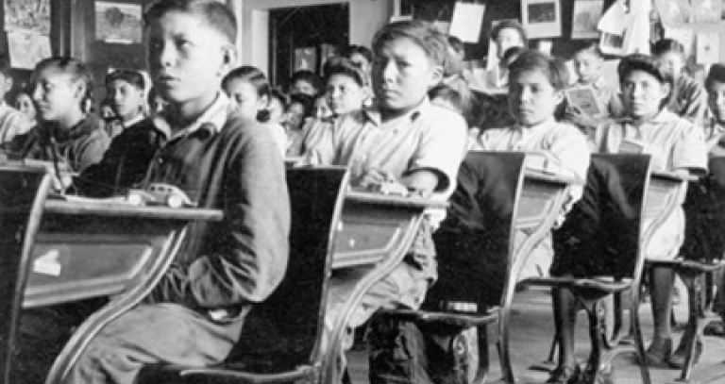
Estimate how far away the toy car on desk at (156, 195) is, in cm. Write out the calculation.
Opposite edges: (126, 195), (195, 203)
Actual size ≈ 9.2 cm
Size in pixels = √((195 − 126)² + (203 − 195)²) = 69 px
Focal length ≈ 1120 px
Depth = focal length × actual size ÷ size in pixels = 1120 × 9.2 ÷ 69 = 149.3 cm
